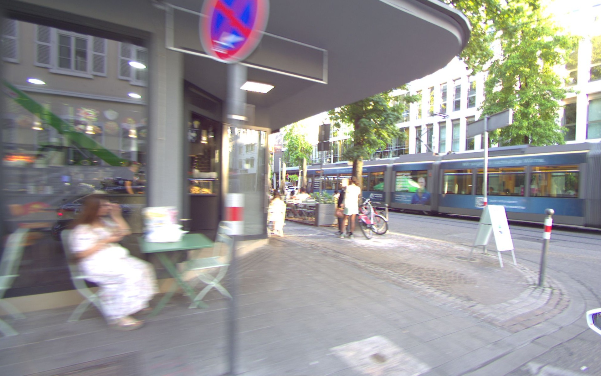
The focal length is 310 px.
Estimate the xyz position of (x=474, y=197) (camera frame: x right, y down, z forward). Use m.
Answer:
(8.31, 0.35, 14.92)

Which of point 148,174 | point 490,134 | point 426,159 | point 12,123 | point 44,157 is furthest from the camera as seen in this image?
point 490,134

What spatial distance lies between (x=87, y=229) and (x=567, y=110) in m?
29.1

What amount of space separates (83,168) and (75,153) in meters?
0.47

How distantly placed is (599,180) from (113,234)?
49.1ft

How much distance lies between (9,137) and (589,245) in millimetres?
19763

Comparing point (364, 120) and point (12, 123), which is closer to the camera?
point (364, 120)

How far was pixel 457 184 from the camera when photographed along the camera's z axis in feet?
59.7

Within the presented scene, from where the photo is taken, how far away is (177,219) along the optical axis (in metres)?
4.44

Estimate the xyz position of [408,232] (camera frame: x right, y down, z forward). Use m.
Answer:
(3.65, 1.39, 10.61)

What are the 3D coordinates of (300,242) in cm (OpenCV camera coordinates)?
(-6, 120, 743)

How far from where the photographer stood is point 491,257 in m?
6.80

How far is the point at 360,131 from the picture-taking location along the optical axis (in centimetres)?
999

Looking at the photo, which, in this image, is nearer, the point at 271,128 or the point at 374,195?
the point at 271,128

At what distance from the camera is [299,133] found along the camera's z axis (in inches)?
1692

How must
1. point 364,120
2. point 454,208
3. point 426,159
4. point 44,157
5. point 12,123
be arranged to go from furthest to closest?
point 426,159, point 454,208, point 12,123, point 364,120, point 44,157

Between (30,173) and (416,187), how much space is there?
16.8 m

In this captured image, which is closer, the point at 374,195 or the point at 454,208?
the point at 454,208

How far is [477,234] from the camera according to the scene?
21.4ft

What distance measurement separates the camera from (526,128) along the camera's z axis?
59.8ft

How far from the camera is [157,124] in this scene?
12.4 ft

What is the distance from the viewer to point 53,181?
28.3 feet

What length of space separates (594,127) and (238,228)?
96.2 ft
